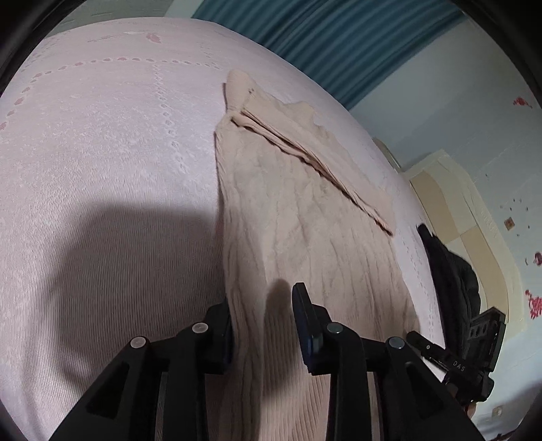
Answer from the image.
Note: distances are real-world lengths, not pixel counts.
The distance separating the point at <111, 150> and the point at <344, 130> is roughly 78.3 cm.
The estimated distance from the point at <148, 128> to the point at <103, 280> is 13.1 cm.
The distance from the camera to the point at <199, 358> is 6.5 cm.
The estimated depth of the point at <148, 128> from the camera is 14.1 cm.
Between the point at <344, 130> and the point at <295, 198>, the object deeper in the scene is the point at <344, 130>.
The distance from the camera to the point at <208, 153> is 17.2 cm.
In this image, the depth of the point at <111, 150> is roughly 11.1 cm.
